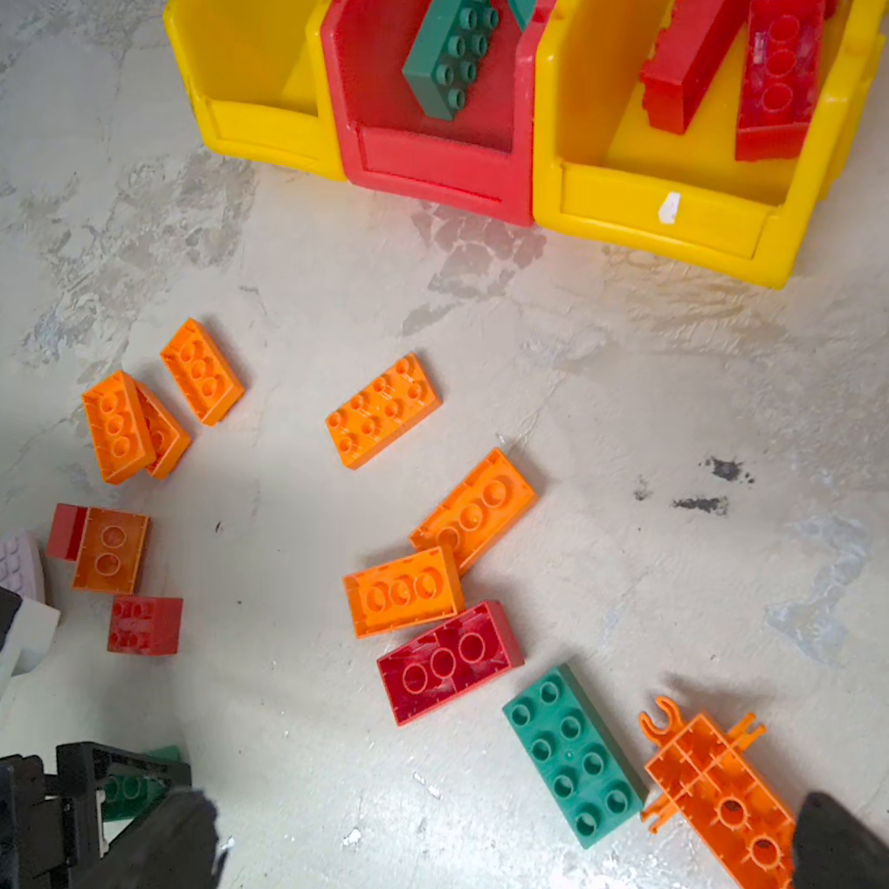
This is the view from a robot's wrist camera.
Q1. Would a gripper entering from the left border of the photo reach the yellow bin at (632, 185) sooner than one entering from the right border?
A1. no

Q2. If the camera wanted to lean toward the yellow bin at (632, 185), which way would it lean, left or right?
A2. right

Q3. Were the photo printed and hung upside down on a wall, which of the green brick at (575, 753) or the green lego at (452, 43) would be seen nearer the floor?
A3. the green lego

Q4. Cutting away the image from the bottom up, is the orange brick at (400, 399) gone before the green brick at (575, 753)?
A4. no

